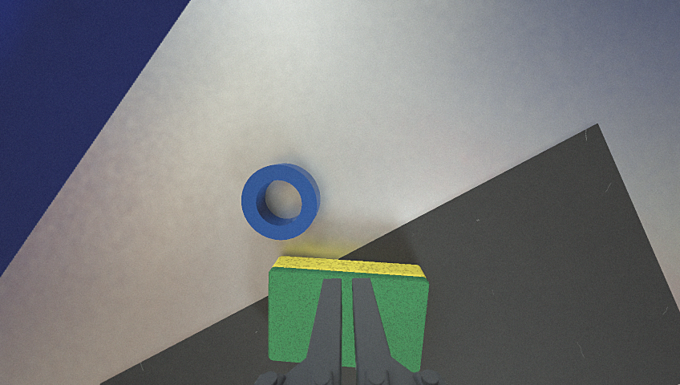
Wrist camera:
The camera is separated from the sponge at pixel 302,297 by 18.4cm.
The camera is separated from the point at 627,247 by 19.2cm.
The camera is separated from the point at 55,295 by 22.6cm.
